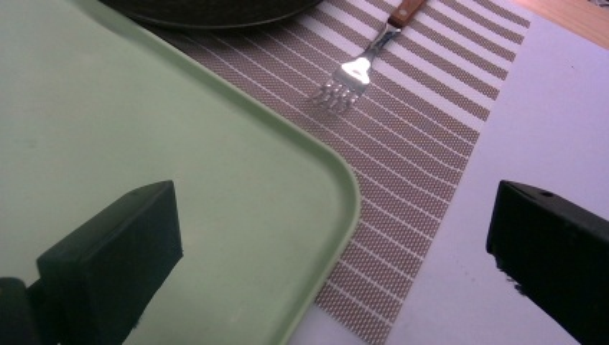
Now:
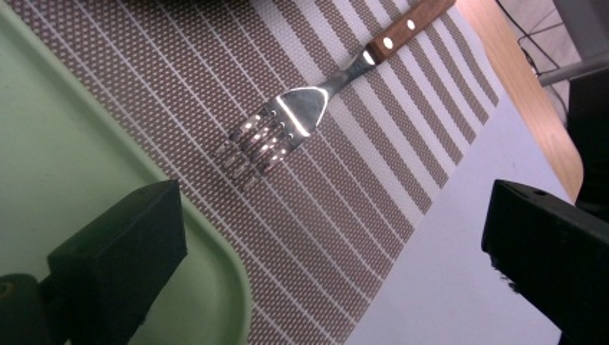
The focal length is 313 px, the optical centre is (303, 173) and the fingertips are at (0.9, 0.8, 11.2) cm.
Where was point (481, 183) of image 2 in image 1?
[540, 87]
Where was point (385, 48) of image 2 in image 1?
[401, 15]
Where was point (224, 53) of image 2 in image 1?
[296, 56]
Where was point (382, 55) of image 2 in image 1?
[401, 21]
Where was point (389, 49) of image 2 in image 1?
[405, 15]
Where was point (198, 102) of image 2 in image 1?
[290, 86]
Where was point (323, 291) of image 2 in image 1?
[403, 177]
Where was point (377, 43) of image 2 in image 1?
[394, 15]
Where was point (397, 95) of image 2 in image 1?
[427, 46]
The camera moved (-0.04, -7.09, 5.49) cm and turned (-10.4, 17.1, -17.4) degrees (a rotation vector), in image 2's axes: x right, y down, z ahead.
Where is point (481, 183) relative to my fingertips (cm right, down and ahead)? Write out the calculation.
Same point in image 1: (540, 87)
Lens distortion: small
Without the rotation = (540, 87) rotated by (10.4, -17.1, 17.4) degrees = (445, 97)
Shift in y = 97 - 183 = -86 px
Pixels from centre = 97 - 173 = -76 px
Depth = (focal length · move down - pixels from centre · move ahead) / shift = (313 · (-7.09) - (-76) · 5.49) / (-86) = (-2219.17 - (-417.24)) / (-86) = -1801.93 / (-86) = 21.0 cm
Right of the camera = (x - centre x) · depth / focal length = (481 - 303) · 21.0 / 313 = 11.9 cm
Down from the camera = (y - centre y) · depth / focal length = (183 - 173) · 21.0 / 313 = 0.7 cm
From the fingertips = (right, down, depth) - fingertips = (11.9, 0.7, 21.0) - (0.9, 0.8, 11.2) = (11.0, -0.1, 9.8) cm
Between the fingers? no
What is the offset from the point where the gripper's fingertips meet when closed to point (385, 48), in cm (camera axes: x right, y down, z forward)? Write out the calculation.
Same point in image 1: (401, 15)
Lens distortion: small
Without the rotation = (401, 15) rotated by (10.4, -17.1, 17.4) degrees = (363, -23)
Shift in y = -23 - 48 = -71 px
Pixels from centre = -23 - 173 = -196 px
Depth = (focal length · move down - pixels from centre · move ahead) / shift = (313 · (-7.09) - (-196) · 5.49) / (-71) = (-2219.17 - (-1076.04)) / (-71) = -1143.13 / (-71) = 16.1 cm
Right of the camera = (x - centre x) · depth / focal length = (385 - 303) · 16.1 / 313 = 4.2 cm
Down from the camera = (y - centre y) · depth / focal length = (48 - 173) · 16.1 / 313 = -6.4 cm
From the fingertips = (right, down, depth) - fingertips = (4.2, -6.4, 16.1) - (0.9, 0.8, 11.2) = (3.3, -7.2, 4.9) cm
Between the fingers? no
